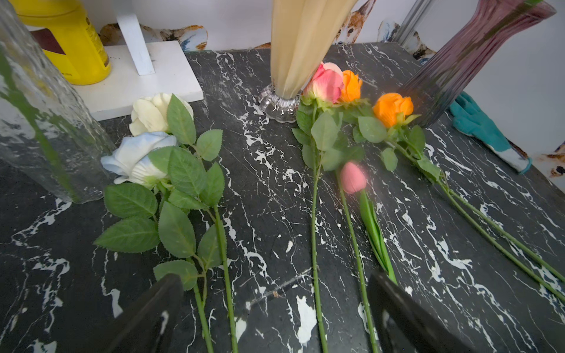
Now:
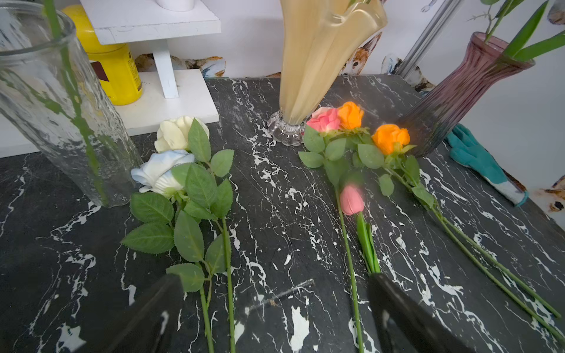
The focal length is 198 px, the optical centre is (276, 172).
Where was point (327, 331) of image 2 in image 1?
[336, 319]
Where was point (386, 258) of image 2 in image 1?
[393, 236]
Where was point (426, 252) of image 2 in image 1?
[434, 227]
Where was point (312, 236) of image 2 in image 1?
[314, 220]
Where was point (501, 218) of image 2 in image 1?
[506, 186]
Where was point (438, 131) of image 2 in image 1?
[443, 99]
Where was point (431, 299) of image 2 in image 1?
[440, 275]
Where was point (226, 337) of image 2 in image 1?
[227, 336]
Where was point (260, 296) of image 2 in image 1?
[262, 289]
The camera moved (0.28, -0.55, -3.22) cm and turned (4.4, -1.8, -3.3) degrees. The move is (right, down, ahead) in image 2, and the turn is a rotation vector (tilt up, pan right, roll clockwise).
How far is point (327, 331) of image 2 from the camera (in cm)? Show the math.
Same point in image 1: (336, 319)
Lens distortion: small, but non-square pixels can throw off triangulation
Depth: about 24.4 cm
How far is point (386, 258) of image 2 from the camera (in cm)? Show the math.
Same point in image 1: (393, 236)
Lens distortion: small
With the camera's turn undone = (393, 236) rotated by (-4.4, 1.8, 3.3) degrees = (401, 262)
Shift in x = 401 - 386 = 15 px
Pixels from centre = 401 - 276 = 125 px
Depth = (focal length * move right - pixels from centre * move ahead) / shift = (198 * 0.28 - 125 * (-3.22)) / 15 = (55.44 - (-402.5)) / 15 = 457.94 / 15 = 30.5 cm
